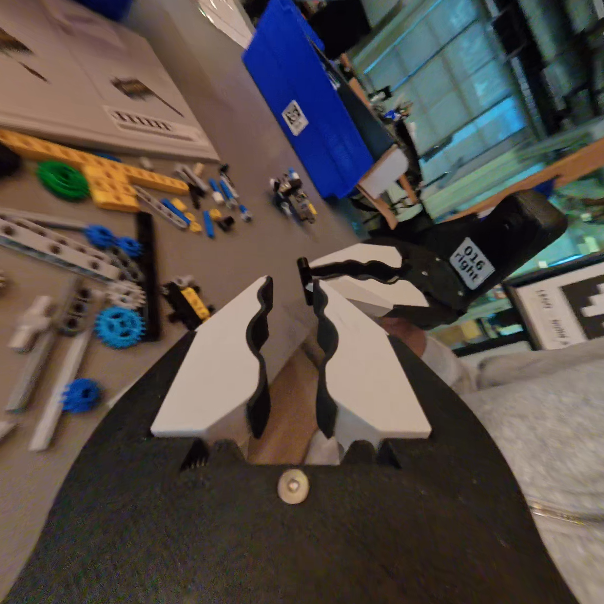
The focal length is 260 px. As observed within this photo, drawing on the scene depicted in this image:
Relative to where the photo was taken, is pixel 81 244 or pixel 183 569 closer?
pixel 183 569

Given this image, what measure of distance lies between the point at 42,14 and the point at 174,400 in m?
0.276

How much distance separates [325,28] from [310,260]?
2456mm

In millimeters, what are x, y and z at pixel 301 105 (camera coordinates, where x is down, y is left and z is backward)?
(-318, 3, -433)

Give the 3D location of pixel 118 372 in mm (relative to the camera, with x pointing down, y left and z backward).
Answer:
(35, 91, -128)

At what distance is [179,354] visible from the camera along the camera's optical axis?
0.276 ft

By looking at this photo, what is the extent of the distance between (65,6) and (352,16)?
2506 mm

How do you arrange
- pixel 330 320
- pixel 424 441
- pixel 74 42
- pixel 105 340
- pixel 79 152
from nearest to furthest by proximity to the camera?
pixel 424 441 < pixel 330 320 < pixel 105 340 < pixel 79 152 < pixel 74 42

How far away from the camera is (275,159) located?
38.9cm

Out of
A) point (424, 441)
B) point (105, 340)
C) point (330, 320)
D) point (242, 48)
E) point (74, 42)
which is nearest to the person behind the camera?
point (424, 441)

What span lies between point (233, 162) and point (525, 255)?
0.938 ft

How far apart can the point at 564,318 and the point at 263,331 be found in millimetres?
752

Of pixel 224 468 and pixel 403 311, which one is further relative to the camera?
pixel 403 311

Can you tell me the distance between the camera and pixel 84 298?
0.405ft

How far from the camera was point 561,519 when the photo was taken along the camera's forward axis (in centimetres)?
15.2

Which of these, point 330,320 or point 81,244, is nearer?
point 330,320

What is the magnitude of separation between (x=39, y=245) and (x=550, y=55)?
5693 mm

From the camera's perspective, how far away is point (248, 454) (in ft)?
0.636

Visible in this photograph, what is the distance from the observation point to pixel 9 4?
0.518 ft

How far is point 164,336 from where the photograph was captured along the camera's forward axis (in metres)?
0.154

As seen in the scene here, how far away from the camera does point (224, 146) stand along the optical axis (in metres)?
0.294

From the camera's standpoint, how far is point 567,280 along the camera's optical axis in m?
0.585

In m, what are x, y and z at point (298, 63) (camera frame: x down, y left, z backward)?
(-0.363, 0.008, -0.409)
